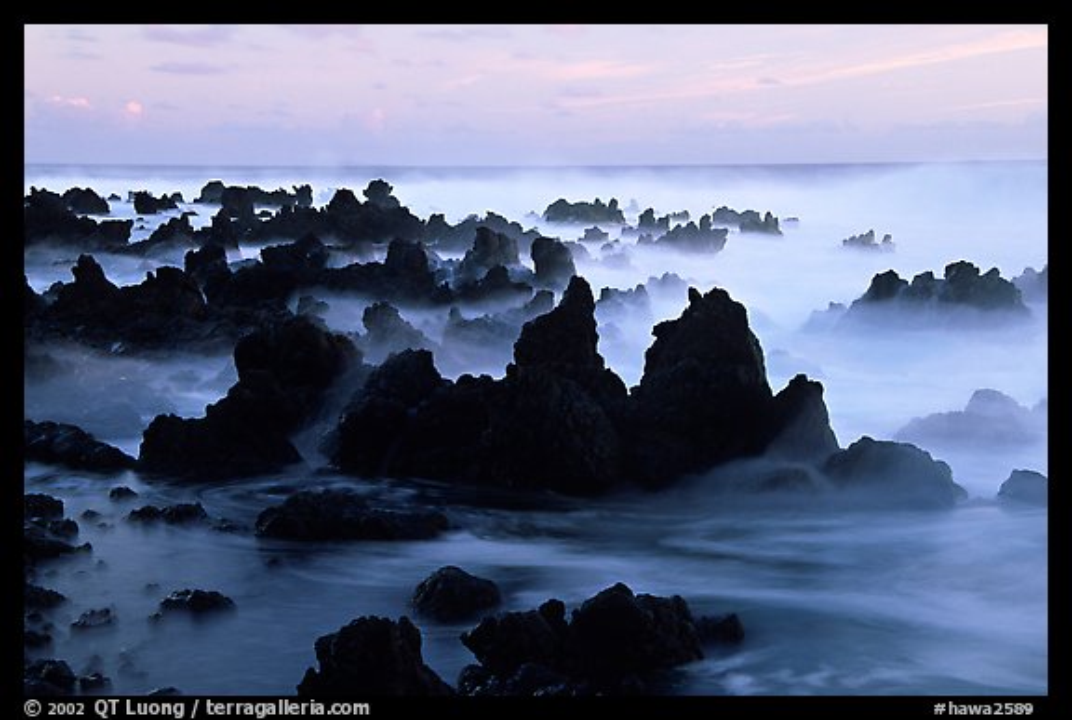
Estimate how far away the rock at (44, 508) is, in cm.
929.7
